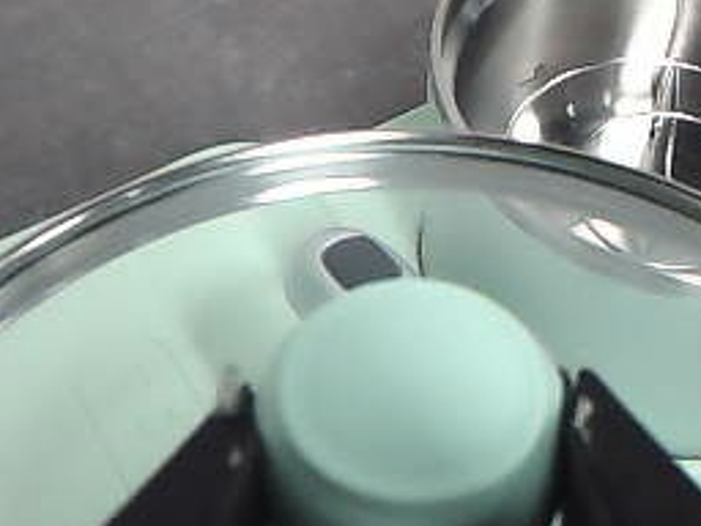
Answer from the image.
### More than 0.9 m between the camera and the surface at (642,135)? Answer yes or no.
no

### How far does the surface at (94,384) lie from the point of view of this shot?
approximately 0.349 m

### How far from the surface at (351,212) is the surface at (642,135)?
approximately 0.101 m

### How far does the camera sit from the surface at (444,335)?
approximately 0.123 m

